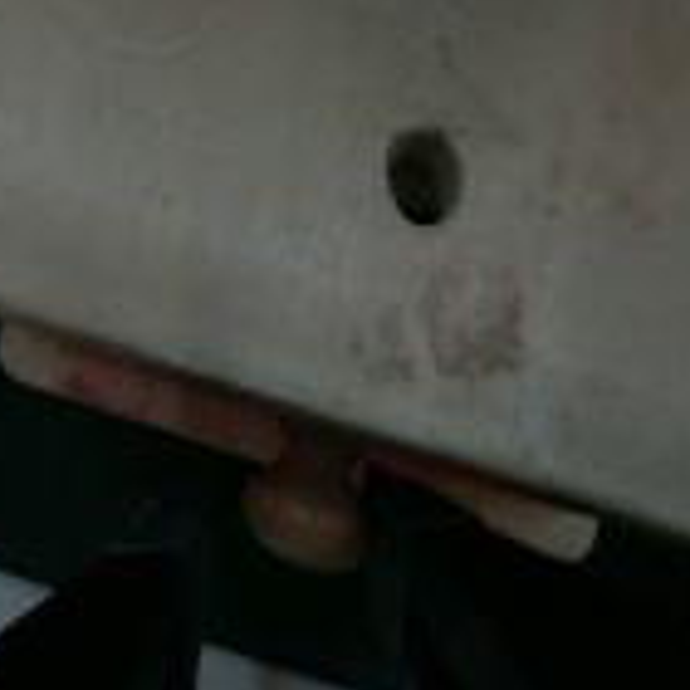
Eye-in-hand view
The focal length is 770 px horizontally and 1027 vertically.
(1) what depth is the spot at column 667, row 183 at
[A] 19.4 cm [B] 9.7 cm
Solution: [B] 9.7 cm
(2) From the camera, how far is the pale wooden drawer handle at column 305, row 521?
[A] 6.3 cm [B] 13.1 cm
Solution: [B] 13.1 cm
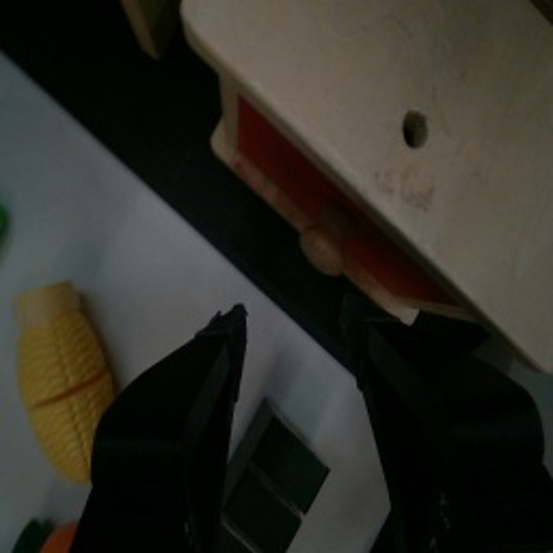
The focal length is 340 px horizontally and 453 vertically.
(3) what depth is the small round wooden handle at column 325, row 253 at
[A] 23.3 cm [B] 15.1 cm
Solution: [B] 15.1 cm
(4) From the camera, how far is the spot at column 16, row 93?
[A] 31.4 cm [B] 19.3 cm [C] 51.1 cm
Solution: [B] 19.3 cm
